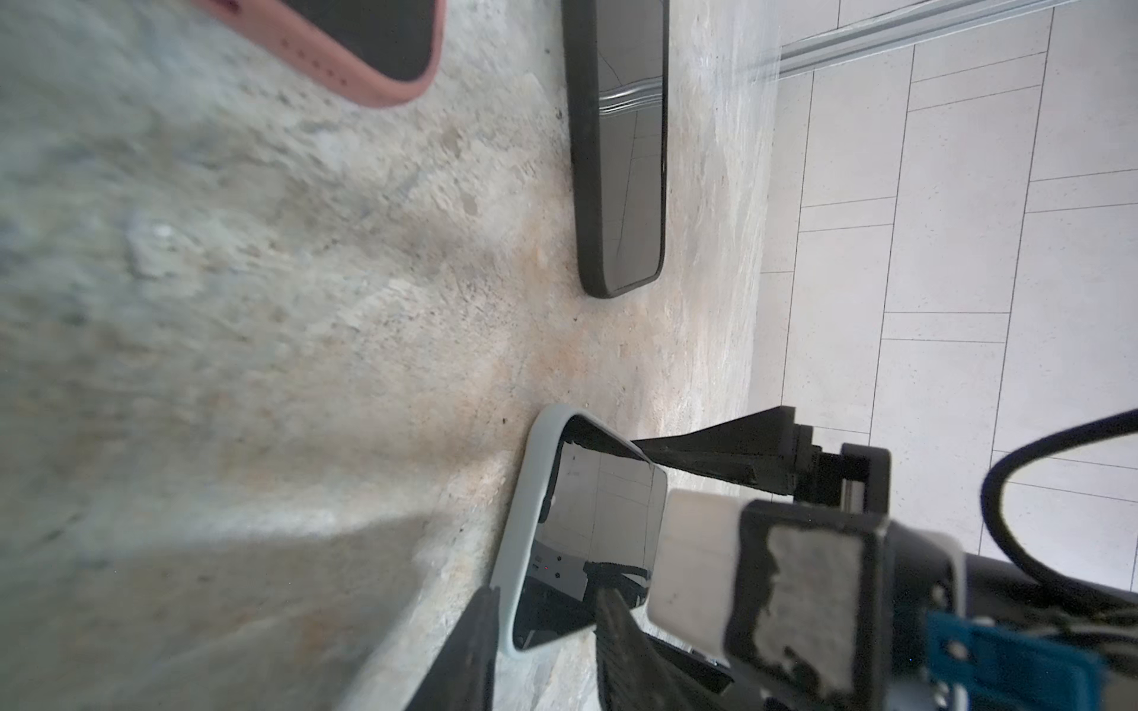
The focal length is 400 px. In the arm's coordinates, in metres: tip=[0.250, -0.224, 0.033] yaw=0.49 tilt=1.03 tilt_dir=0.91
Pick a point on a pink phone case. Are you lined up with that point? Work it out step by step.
Pink phone case: pixel (333, 67)
Going straight down, the gripper lands at: (458, 571)
Error right in the image ≈ -0.035 m
Error up in the image ≈ 0.100 m
Image right, in the arm's axes = (cos(yaw), sin(yaw)) = (cos(0.49), sin(0.49)) = (0.882, 0.471)
Image up, in the arm's axes = (-sin(yaw), cos(yaw)) = (-0.471, 0.882)
Move = error right × image right + error up × image up = -0.035 × (0.882, 0.471) + 0.100 × (-0.471, 0.882) = (-0.078, 0.072) m
New position = tip + move = (0.250, -0.224) + (-0.078, 0.072) = (0.172, -0.152) m
Length of the move = √((-0.078)² + 0.072²) = 0.106 m
Lined up (within 0.02 m)? 0.106 ≥ 0.02, so no
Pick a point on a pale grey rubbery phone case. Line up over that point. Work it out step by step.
Pale grey rubbery phone case: pixel (507, 576)
Going straight down, the gripper lands at: (458, 571)
Error right in the image ≈ 0.014 m
Error up in the image ≈ -0.006 m
Image right, in the arm's axes = (cos(yaw), sin(yaw)) = (cos(0.49), sin(0.49)) = (0.882, 0.471)
Image up, in the arm's axes = (-sin(yaw), cos(yaw)) = (-0.471, 0.882)
Move = error right × image right + error up × image up = 0.014 × (0.882, 0.471) + (-0.006) × (-0.471, 0.882) = (0.015, 0.001) m
New position = tip + move = (0.250, -0.224) + (0.015, 0.001) = (0.265, -0.223) m
Length of the move = √(0.015² + 0.001²) = 0.015 m
Already lined up (within 0.02 m)? 0.015 < 0.02, so yes
